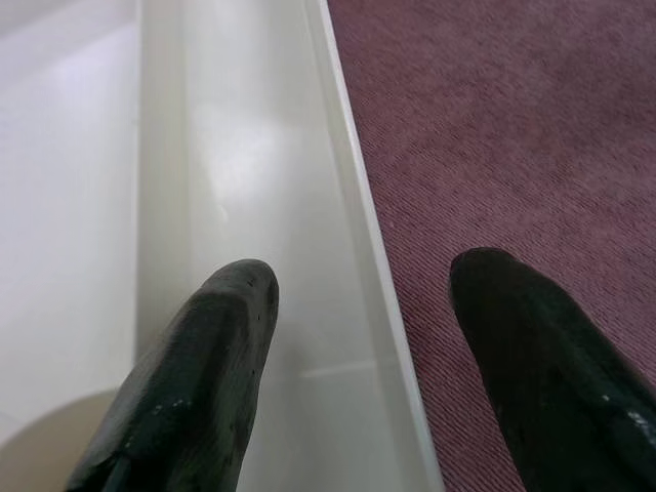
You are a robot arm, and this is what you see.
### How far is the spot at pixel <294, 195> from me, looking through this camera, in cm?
About 14.8 centimetres.

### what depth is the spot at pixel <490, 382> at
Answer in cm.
It's 8.1 centimetres away.

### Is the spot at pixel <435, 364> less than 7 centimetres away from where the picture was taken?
No

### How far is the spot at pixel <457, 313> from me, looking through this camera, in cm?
About 9.7 centimetres.

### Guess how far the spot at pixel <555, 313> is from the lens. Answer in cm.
Its depth is about 6.7 centimetres.

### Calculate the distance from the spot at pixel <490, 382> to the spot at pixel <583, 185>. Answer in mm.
I'd say 89 millimetres.

